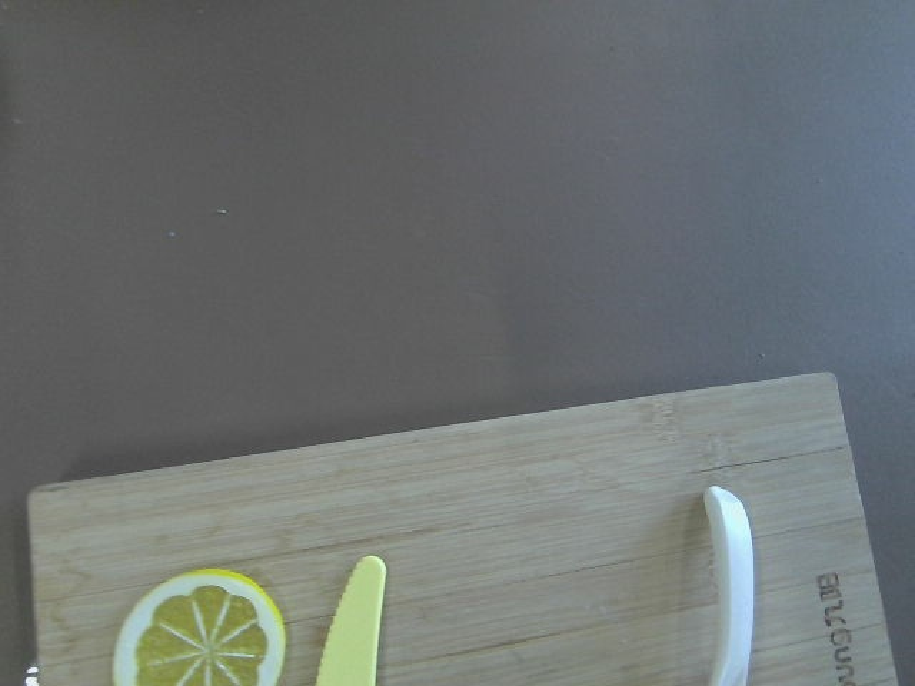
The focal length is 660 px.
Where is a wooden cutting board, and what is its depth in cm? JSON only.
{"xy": [545, 543], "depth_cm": 26.4}
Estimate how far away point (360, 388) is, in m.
0.278
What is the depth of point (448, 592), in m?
0.256
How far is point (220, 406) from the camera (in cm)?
26.9
